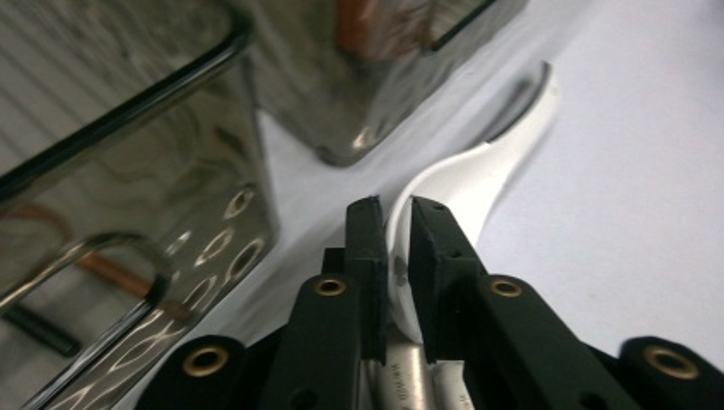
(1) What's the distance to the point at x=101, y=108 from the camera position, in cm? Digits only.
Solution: 13.7
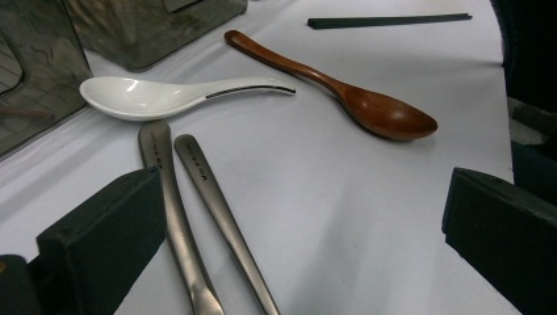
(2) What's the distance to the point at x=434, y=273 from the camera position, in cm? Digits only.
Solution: 14.2
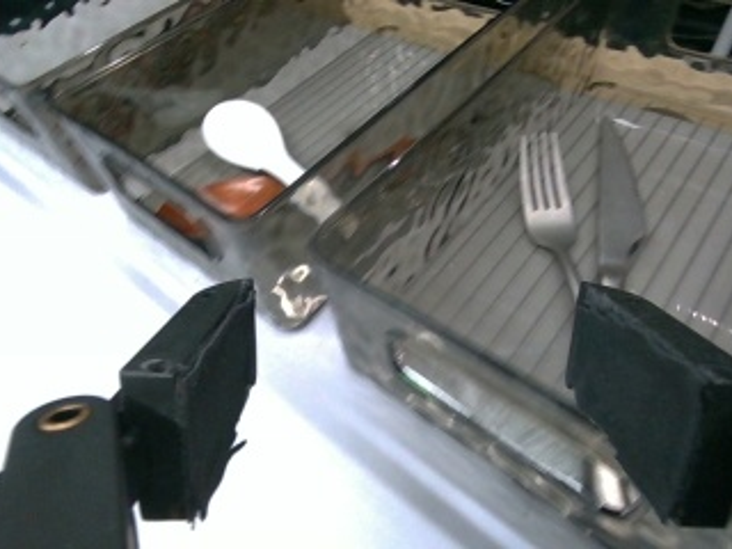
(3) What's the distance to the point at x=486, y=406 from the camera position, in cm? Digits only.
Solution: 14.9
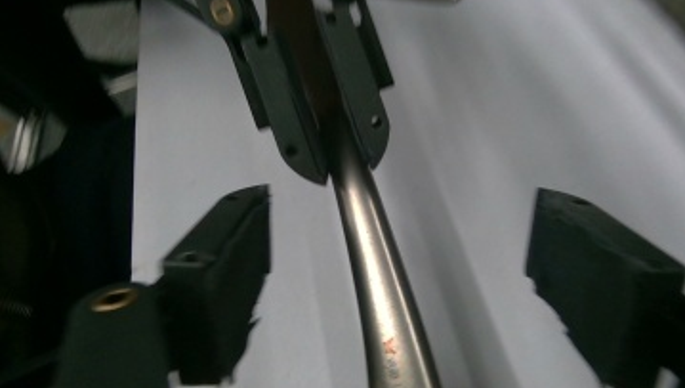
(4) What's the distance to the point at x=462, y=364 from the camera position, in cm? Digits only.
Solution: 13.9
